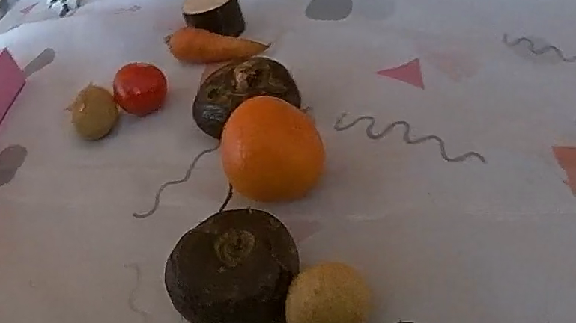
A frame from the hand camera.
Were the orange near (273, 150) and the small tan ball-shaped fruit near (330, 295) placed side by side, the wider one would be the orange.
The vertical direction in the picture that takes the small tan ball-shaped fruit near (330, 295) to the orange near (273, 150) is up.
